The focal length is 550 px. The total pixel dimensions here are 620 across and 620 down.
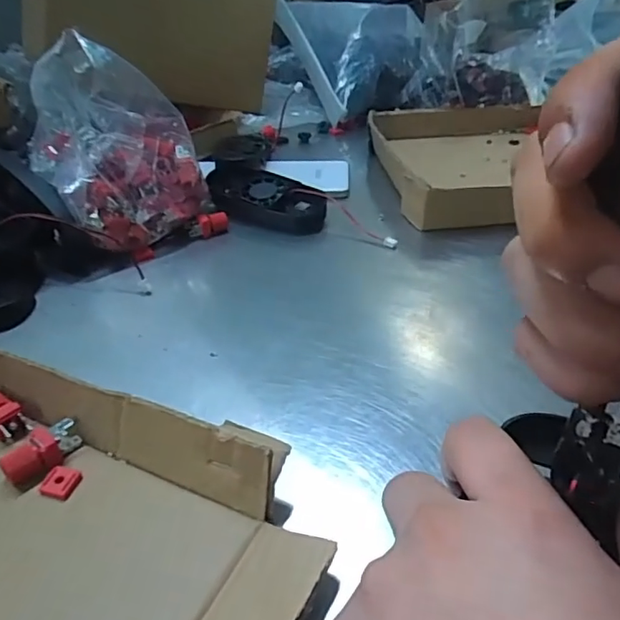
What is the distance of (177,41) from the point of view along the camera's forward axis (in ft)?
2.031

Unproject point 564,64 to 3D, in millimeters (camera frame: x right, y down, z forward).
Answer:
(315, -303, 677)

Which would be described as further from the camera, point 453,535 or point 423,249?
point 423,249

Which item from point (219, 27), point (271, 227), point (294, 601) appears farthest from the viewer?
point (219, 27)

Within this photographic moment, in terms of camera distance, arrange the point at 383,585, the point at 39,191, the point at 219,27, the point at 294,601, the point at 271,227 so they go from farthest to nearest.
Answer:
the point at 219,27 → the point at 271,227 → the point at 39,191 → the point at 294,601 → the point at 383,585

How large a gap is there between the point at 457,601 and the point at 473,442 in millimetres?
61

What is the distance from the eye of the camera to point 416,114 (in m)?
0.607

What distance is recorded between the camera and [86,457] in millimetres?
253

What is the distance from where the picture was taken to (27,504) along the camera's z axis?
0.233 meters

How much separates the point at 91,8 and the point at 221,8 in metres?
0.149

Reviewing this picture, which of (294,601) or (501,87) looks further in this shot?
(501,87)

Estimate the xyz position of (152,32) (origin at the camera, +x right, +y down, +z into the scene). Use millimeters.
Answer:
(-172, -302, 597)

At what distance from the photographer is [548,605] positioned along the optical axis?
0.124 metres

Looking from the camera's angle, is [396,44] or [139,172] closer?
[139,172]

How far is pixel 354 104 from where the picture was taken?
65.6cm

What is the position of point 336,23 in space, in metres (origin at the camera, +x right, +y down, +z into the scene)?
(0.034, -0.372, 0.710)

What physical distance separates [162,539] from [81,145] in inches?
11.56

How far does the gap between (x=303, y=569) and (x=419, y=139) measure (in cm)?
51.7

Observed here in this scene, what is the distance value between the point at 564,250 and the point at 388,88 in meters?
0.599

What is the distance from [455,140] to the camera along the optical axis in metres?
0.603

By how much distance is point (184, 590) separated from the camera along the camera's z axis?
19.9 cm

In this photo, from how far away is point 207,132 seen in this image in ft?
1.925

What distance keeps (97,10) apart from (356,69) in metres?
0.289
